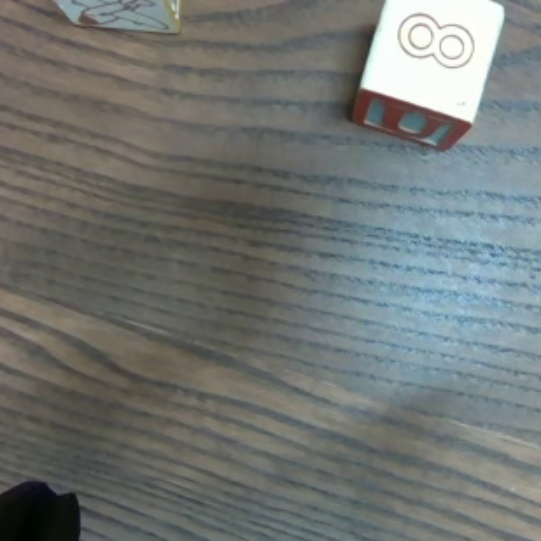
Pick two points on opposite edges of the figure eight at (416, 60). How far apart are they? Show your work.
Real span ~ 3.0 cm
Edges: (369, 47), (485, 81)
Span in the image = sqrt((485 - 369)**2 + (81 - 47)**2) = 121 px
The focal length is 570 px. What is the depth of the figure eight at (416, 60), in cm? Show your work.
Depth = focal length * real span / span in the image = 570 * 3.0 / 121 = 14.1 cm
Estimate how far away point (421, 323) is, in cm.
17.3
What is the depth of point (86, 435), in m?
0.169
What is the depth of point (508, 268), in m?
0.174
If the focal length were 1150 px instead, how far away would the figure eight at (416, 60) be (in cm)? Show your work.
Depth = focal length * real span / span in the image = 1150 * 3.0 / 121 = 28.5 cm
